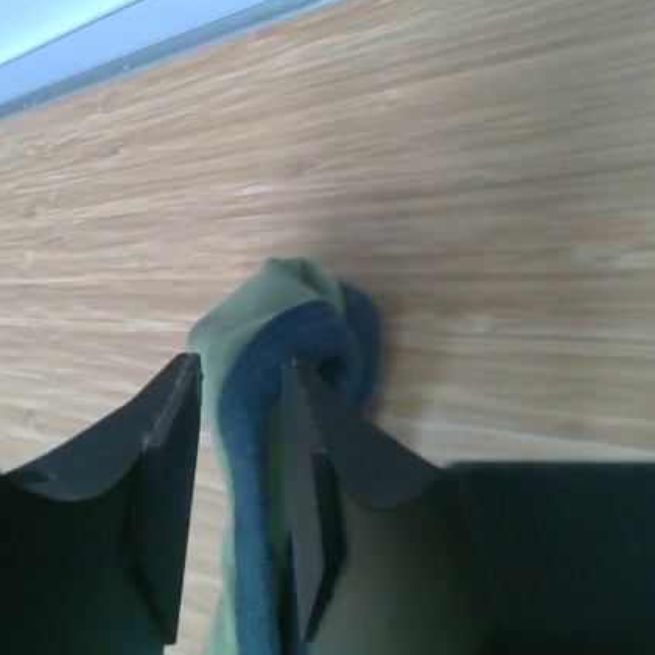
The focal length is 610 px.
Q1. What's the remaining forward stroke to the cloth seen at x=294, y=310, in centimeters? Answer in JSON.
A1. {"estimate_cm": 1.7}

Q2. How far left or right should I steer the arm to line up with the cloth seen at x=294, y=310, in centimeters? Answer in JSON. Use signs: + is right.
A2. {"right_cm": 1.4}

